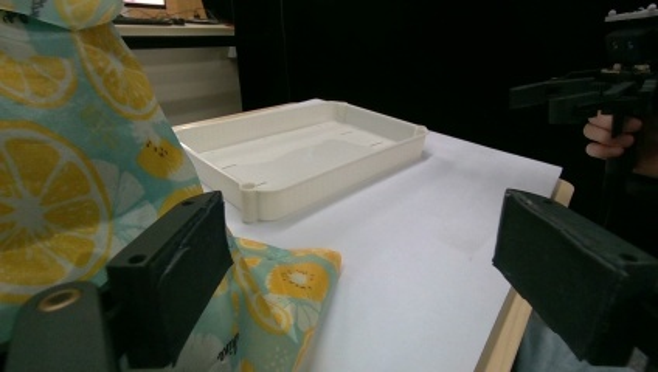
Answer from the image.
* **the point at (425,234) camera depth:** 332 mm
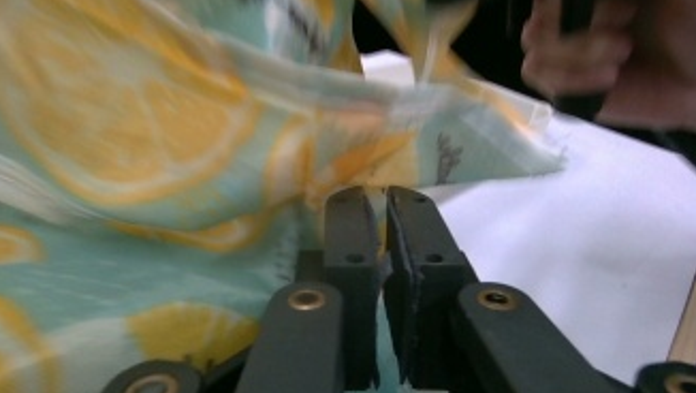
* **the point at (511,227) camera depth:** 373 mm
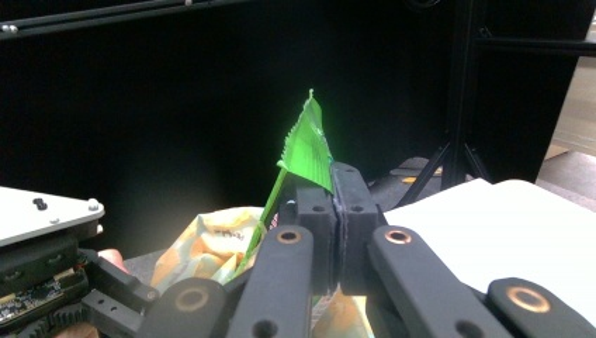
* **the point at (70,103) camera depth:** 917 mm
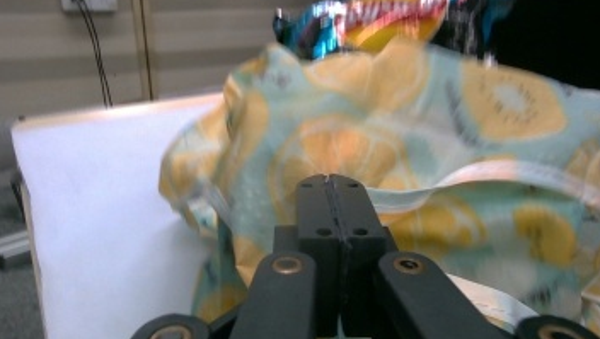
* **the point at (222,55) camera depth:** 1692 mm
